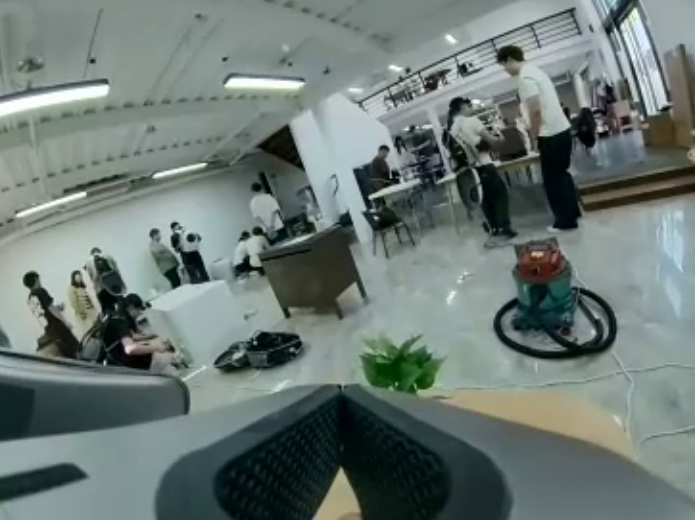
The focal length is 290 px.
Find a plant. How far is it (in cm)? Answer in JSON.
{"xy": [398, 363], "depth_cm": 54.3}
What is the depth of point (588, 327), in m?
1.253
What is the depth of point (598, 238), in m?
2.039
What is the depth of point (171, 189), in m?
5.488
